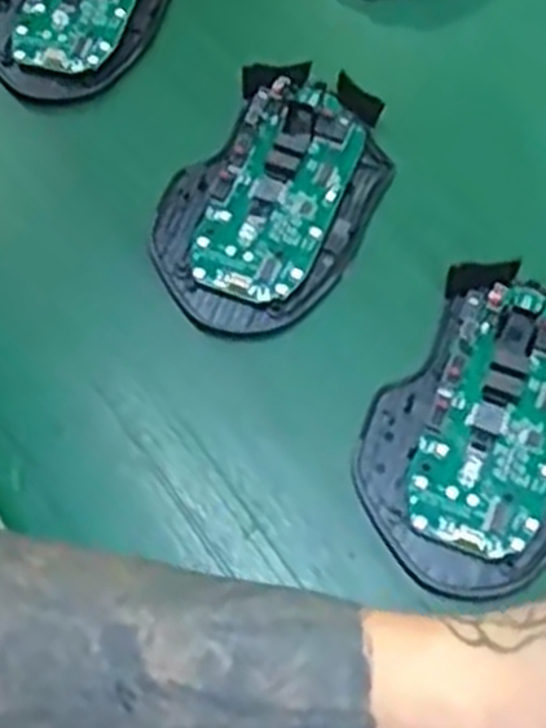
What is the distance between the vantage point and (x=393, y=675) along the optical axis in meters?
0.253

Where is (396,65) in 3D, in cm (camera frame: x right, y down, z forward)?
(5.2, -12.6, 42.7)

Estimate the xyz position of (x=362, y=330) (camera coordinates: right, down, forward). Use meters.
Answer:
(0.033, -0.012, 0.375)

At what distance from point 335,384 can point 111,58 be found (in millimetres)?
177

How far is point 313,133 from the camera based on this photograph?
0.401 metres

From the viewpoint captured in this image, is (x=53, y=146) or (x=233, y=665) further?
(x=53, y=146)

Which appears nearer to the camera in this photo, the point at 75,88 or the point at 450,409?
the point at 450,409

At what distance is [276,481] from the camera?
35.2 centimetres

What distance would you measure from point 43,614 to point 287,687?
0.212ft

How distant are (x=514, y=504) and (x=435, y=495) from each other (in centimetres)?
2.6

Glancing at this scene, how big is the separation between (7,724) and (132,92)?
0.865 feet

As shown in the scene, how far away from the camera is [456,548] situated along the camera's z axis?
1.105ft

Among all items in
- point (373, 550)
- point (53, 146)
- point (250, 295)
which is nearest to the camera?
point (373, 550)

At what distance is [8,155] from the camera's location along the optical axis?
41.6 cm

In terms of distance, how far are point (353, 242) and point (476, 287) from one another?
5.1 centimetres

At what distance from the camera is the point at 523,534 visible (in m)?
0.335

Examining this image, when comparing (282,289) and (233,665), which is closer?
(233,665)

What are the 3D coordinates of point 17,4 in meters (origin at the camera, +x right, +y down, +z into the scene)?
(-0.111, -0.157, 0.438)

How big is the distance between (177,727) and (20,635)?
0.150 feet

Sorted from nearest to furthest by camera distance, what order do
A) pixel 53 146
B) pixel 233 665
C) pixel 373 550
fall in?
pixel 233 665
pixel 373 550
pixel 53 146

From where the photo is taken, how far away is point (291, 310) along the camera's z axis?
377mm

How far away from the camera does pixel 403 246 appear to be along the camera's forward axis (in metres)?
0.390

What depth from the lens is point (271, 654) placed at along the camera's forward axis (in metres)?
0.259
